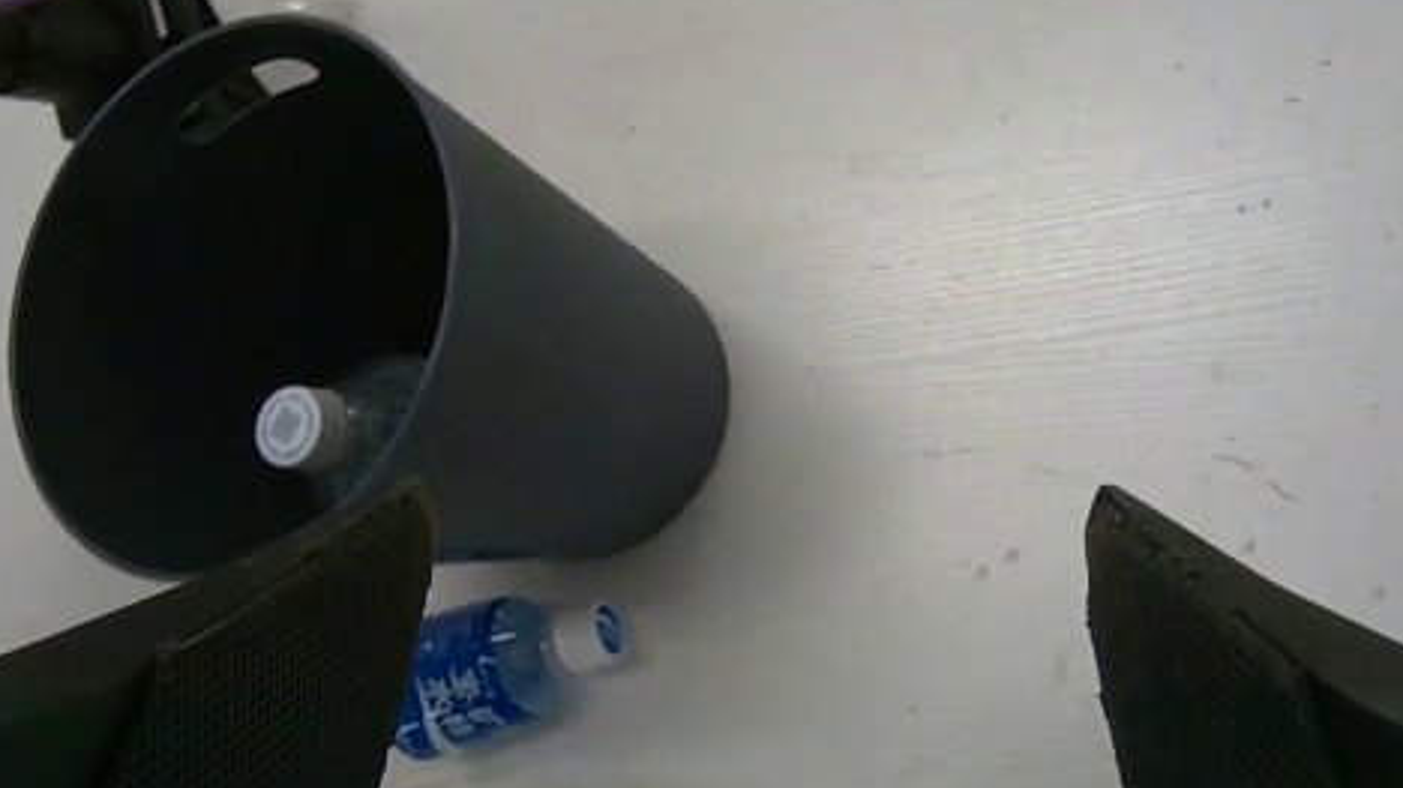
Which way, right or left, should you tell someone standing behind the camera and facing the same way to turn so the dark bin @ (319,232) is straight ahead?
left
Would a gripper starting at the left edge of the image have less or more risk of hitting the white cap @ (301,423) than one at the right edge?
more
